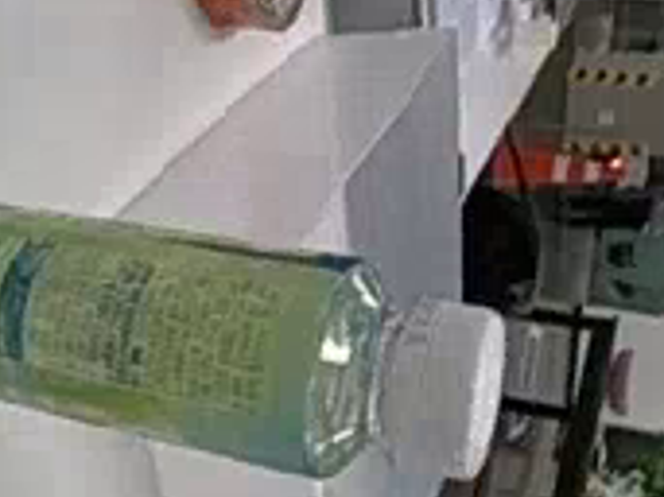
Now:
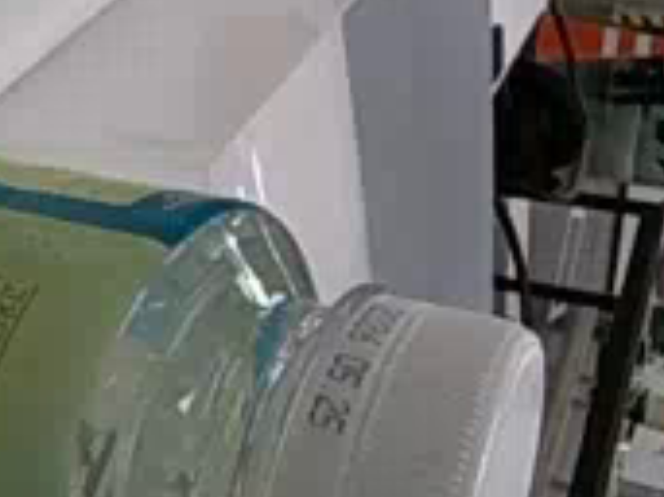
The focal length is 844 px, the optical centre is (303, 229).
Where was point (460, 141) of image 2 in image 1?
[434, 251]
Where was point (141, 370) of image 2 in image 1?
[328, 326]
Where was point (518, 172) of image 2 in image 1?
[477, 288]
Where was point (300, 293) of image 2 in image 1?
[383, 305]
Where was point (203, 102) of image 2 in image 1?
[277, 214]
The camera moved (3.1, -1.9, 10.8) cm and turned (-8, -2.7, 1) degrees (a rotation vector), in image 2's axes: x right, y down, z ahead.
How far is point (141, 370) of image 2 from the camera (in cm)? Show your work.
Same point in image 1: (328, 326)
Lens distortion: small
Corrected for the turn = (328, 326) rotated by (8, 2.7, -1) degrees = (368, 207)
Parallax in x = 368 - 141 = 227 px
Pixels from centre = 368 - 303 = 65 px
Depth = (focal length × move right - pixels from centre × move ahead) / parallax = (844 × 3.1 - 65 × 10.8) / 227 = (2616.4 - 702) / 227 = 1914.4 / 227 = 8.4 cm
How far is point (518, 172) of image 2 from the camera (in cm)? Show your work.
Same point in image 1: (477, 288)
Lens distortion: small
Corrected for the turn = (477, 288) rotated by (8, 2.7, -1) degrees = (519, 167)
Parallax in y = 167 - 172 = -5 px, too small to triangulate
Depth by eye ≈ 179.5 cm
